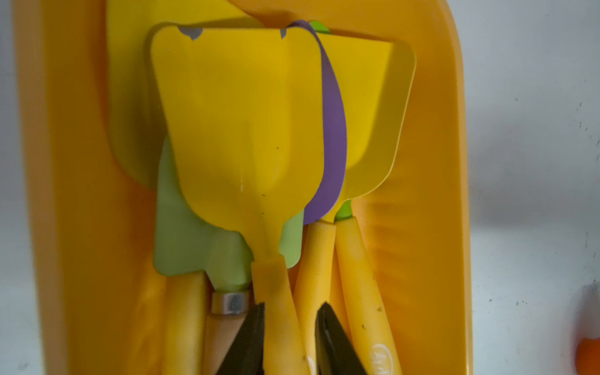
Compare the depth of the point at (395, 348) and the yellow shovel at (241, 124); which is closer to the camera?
The yellow shovel at (241, 124) sits closer.
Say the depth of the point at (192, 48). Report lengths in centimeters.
That's 9 cm.
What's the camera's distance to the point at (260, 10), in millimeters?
Depth: 113 mm.
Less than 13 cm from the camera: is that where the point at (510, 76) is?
no
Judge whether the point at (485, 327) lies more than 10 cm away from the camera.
yes
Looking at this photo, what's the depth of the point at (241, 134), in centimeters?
Its depth is about 10 cm.
